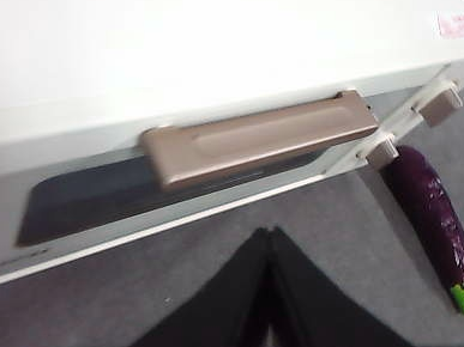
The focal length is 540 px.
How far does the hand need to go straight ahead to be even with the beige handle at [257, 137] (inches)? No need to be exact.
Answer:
About 5 in along the axis.
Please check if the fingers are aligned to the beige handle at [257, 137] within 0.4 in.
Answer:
no
